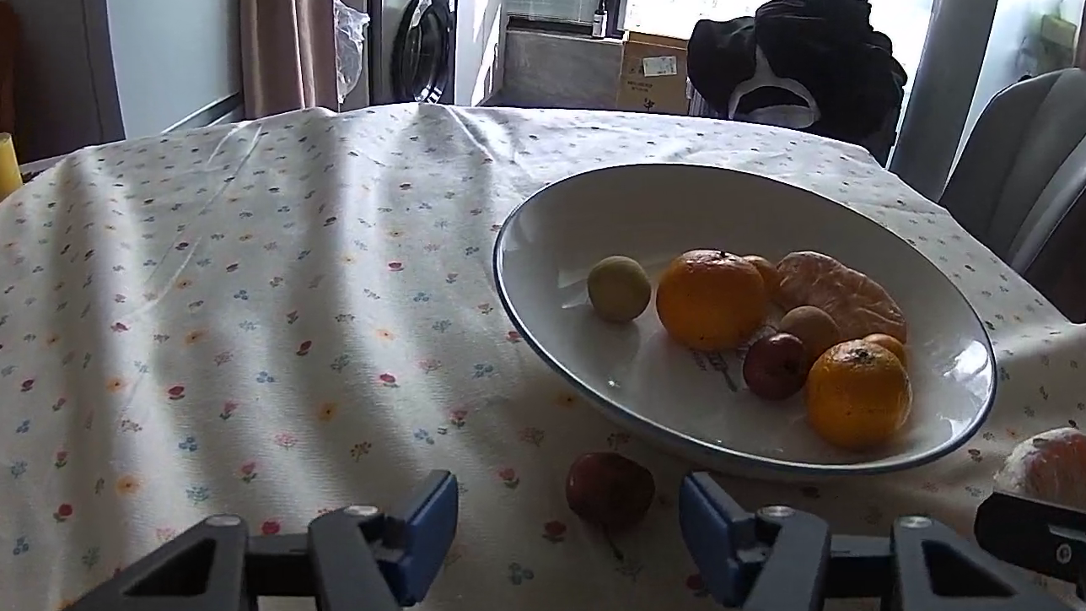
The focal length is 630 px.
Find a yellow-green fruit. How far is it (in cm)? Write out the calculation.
Location: (617, 288)
Endpoints: (604, 259), (633, 319)
Apparent size = sqrt((633 - 604)^2 + (319 - 259)^2) = 67 px
True size ≈ 2.7 cm
Depth = focal length * true size / apparent size = 630 * 2.7 / 67 = 25.4 cm
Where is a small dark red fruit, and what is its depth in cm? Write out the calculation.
Location: (609, 489)
Endpoints: (571, 464), (645, 516)
Apparent size = sqrt((645 - 571)^2 + (516 - 464)^2) = 90 px
True size ≈ 2.7 cm
Depth = focal length * true size / apparent size = 630 * 2.7 / 90 = 18.9 cm
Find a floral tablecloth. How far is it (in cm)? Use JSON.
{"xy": [181, 310], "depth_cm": 24.3}
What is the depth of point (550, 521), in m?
0.182
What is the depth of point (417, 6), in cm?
160.1
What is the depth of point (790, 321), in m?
0.236
